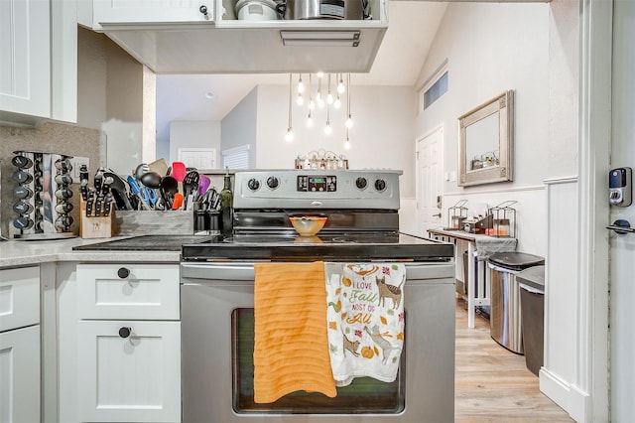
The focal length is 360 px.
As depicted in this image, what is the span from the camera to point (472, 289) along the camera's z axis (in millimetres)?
2953

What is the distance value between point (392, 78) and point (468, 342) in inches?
182

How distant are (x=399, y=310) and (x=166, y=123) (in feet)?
23.8

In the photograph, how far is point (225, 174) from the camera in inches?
72.2

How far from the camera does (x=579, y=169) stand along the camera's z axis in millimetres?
1579

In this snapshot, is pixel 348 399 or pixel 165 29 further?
pixel 165 29

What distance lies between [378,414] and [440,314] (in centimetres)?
38

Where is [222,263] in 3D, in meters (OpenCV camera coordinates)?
(-0.30, 0.16, 1.14)

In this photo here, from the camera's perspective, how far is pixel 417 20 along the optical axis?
495cm

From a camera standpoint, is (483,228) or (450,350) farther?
(483,228)

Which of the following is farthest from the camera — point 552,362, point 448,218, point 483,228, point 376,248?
point 448,218

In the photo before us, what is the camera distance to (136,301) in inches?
45.4

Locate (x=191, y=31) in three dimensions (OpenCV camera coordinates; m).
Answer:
(-0.52, -0.75, 1.51)

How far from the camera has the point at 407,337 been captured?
1.14 meters

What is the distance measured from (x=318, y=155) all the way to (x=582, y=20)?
459cm

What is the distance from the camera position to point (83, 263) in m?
1.16

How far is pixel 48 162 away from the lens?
1.52 meters

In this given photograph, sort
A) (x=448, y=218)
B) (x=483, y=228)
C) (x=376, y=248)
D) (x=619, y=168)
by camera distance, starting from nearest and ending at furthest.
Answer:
1. (x=376, y=248)
2. (x=619, y=168)
3. (x=483, y=228)
4. (x=448, y=218)

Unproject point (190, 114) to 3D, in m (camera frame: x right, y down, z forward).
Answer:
(-2.44, -1.85, 6.89)

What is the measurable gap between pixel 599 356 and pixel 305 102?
5348 millimetres

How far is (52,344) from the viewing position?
117 centimetres

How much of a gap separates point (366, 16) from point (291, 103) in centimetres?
469
